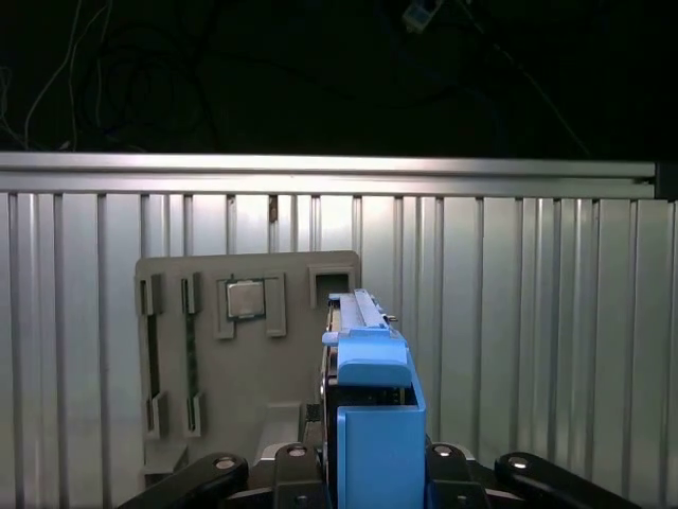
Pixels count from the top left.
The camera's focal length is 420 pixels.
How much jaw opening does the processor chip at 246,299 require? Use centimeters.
Roughly 3.2 centimeters
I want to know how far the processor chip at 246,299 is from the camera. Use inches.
Roughly 15.0 inches
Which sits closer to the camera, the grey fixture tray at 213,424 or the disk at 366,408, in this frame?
The disk
